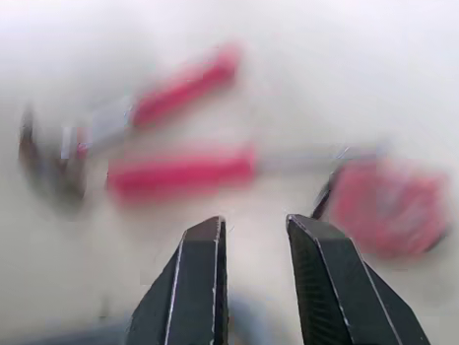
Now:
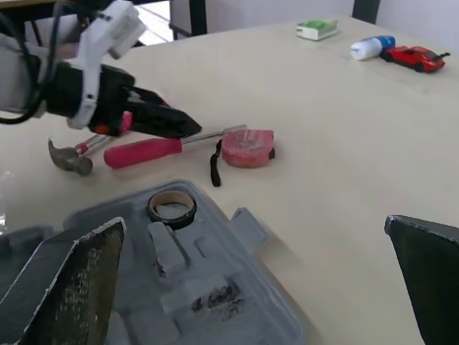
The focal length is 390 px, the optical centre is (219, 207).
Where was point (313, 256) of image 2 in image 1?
out of view
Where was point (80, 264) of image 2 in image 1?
on the gripper
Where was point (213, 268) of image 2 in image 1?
out of view
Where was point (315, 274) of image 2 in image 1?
out of view
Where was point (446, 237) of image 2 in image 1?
on the gripper
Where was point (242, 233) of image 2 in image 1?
out of view
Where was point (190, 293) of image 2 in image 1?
out of view
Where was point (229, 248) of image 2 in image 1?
out of view
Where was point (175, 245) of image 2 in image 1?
out of view
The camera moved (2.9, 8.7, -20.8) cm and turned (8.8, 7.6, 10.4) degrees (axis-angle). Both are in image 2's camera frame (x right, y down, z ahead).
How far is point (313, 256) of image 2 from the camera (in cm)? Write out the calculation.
Same point in image 1: out of view, so can't triangulate
Depth by eye ≈ 32.1 cm
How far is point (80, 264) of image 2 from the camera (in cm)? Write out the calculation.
Same point in image 1: it moves with the camera, so can't triangulate
Depth by eye ≈ 7.3 cm
